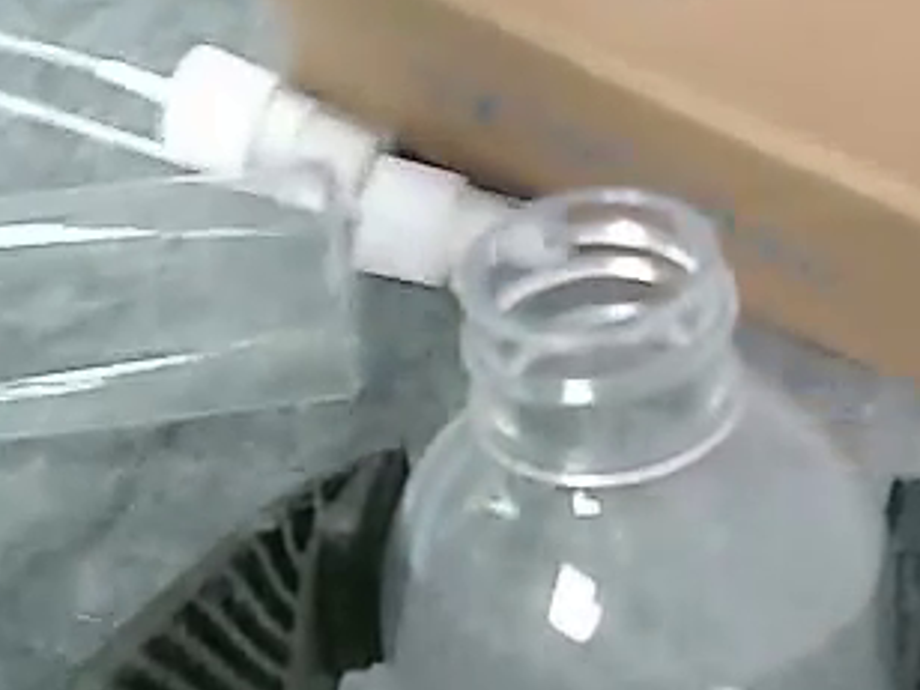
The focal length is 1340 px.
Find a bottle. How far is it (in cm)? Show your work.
Location: (640, 610)
Opposite edges: (386, 594), (885, 594)
Size in the image = 885 - 386 = 499 px
Physical size ~ 4.4 cm
Distance = focal length * physical size / size in the image = 1340 * 4.4 / 499 = 11.8 cm
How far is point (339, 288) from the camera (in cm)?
26.4
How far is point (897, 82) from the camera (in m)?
0.305
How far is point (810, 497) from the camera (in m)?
0.117
